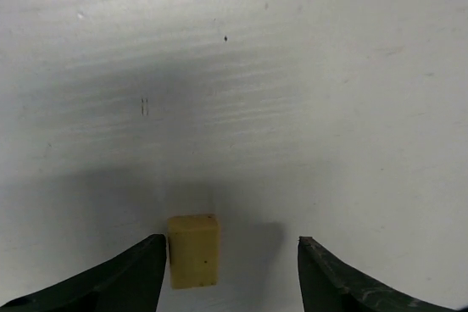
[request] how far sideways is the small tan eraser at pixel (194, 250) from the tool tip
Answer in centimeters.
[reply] About 1.6 centimeters to the left.
